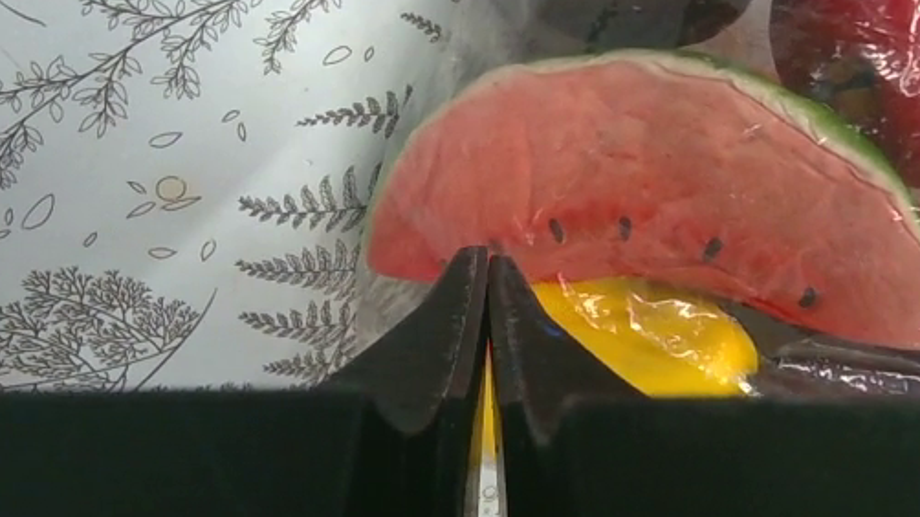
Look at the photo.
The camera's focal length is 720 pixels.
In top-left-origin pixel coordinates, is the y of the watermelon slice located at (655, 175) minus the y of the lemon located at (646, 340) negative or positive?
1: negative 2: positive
1

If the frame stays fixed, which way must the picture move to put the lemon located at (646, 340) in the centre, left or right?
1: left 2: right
1

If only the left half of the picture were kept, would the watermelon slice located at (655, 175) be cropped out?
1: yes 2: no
1

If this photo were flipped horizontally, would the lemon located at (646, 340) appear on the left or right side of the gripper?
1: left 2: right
1

